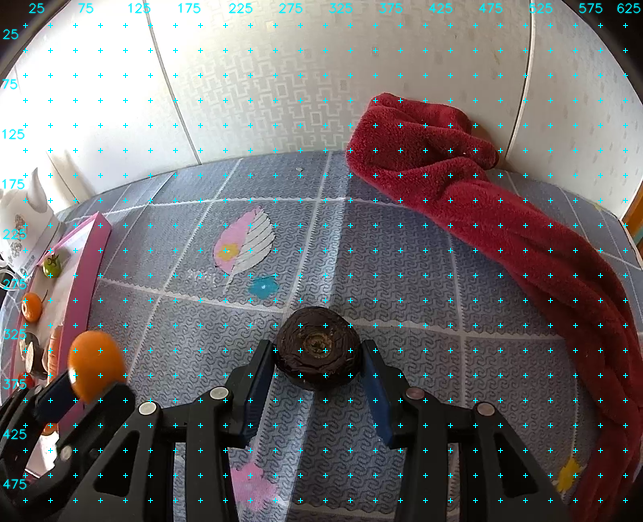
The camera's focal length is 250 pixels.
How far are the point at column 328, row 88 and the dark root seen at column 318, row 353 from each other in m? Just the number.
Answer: 0.236
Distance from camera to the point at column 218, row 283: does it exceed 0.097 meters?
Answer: yes
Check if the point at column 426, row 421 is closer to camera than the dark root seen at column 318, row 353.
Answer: yes
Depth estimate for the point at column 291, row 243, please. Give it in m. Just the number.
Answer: 0.174
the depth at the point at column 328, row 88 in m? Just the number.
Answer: 0.188
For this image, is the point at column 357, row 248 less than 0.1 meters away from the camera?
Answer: no
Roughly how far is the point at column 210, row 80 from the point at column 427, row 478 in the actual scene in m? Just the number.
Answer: 0.328
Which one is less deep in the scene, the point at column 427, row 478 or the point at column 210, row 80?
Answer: point at column 427, row 478
